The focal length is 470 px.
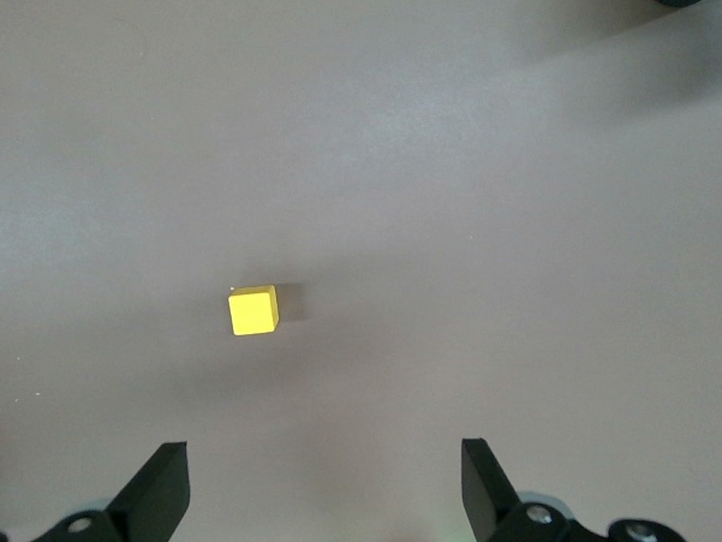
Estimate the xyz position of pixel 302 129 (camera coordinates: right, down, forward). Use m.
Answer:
(-0.071, -0.170, 0.560)

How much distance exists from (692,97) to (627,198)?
13.3cm

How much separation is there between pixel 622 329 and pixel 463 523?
0.350 m

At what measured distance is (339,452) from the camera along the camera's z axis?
25.15 inches

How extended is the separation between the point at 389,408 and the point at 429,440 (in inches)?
2.88

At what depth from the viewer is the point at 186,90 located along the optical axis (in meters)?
0.552

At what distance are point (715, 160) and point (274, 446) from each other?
0.669 meters

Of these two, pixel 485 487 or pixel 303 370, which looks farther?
pixel 303 370

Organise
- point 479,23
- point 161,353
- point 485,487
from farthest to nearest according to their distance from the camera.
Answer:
point 161,353
point 479,23
point 485,487

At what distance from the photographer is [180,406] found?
0.628 meters

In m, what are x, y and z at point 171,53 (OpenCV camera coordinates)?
(-0.223, -0.256, 0.545)

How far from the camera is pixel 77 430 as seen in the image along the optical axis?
2.082 ft

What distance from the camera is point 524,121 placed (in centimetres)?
55.6

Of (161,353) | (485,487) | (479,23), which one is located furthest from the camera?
(161,353)

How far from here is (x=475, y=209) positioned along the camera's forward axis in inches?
22.68

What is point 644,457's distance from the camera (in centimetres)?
63.6

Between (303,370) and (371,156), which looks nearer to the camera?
(371,156)

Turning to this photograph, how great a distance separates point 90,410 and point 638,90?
0.812m

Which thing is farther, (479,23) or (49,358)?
(49,358)

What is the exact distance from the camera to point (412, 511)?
65.5 cm

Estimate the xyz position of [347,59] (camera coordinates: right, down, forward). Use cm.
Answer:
(-1.5, -24.7, 54.5)

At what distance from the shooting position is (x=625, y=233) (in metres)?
0.580

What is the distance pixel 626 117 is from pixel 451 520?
0.582 metres
